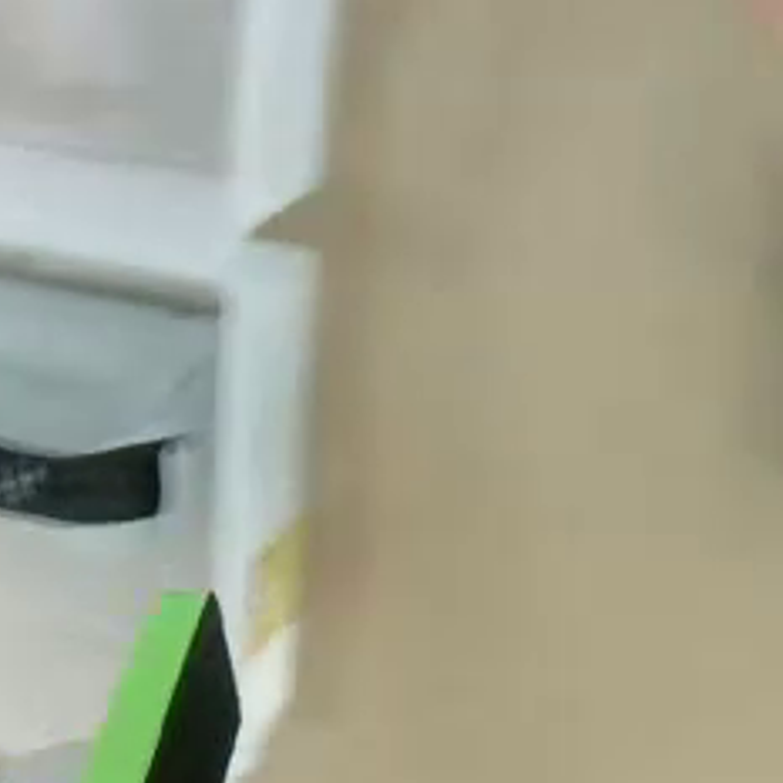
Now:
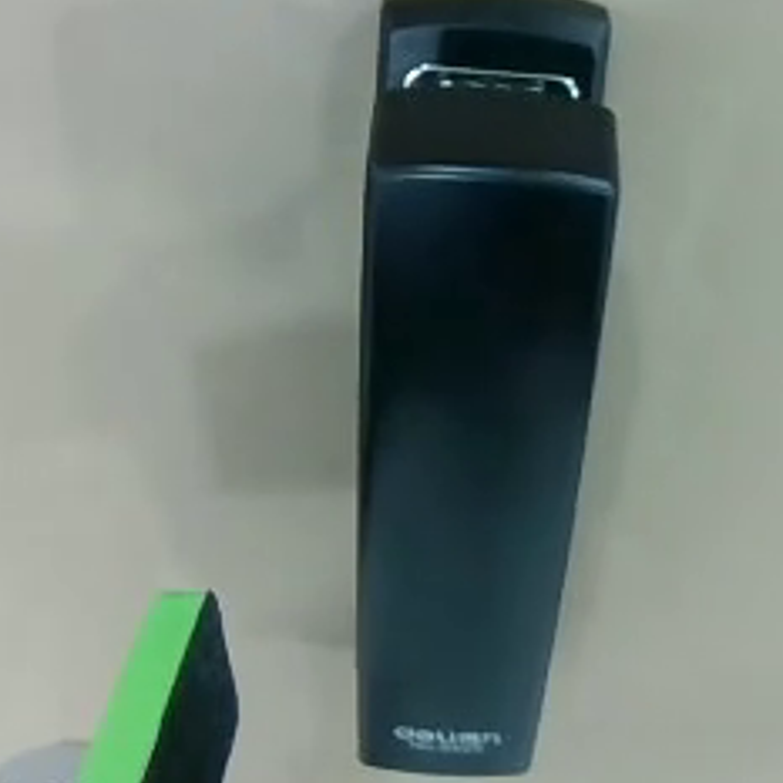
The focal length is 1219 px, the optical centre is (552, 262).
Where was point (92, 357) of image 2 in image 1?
[738, 305]
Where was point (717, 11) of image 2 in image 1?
out of view
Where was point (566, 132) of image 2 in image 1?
out of view
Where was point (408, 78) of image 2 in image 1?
out of view
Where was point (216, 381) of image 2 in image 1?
out of view
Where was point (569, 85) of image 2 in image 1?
out of view
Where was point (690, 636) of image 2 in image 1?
out of view
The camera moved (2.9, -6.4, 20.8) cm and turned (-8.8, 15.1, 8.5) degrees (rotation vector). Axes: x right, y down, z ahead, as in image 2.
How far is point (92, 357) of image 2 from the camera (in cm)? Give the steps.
In image 1: (738, 305)
Lens distortion: too large to triangulate
Depth ≈ 19.1 cm
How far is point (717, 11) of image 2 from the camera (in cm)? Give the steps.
In image 1: out of view, so can't triangulate
Depth ≈ 17.4 cm
